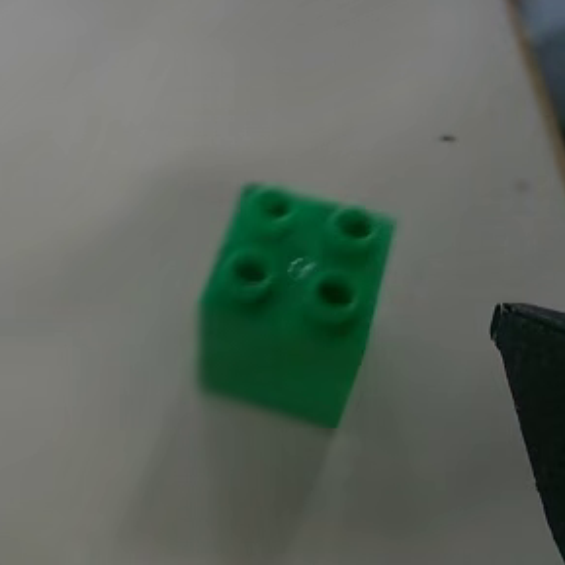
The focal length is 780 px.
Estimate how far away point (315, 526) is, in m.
0.14
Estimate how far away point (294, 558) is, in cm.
14.1
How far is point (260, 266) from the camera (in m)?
0.14
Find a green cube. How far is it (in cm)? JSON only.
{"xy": [288, 302], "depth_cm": 13.8}
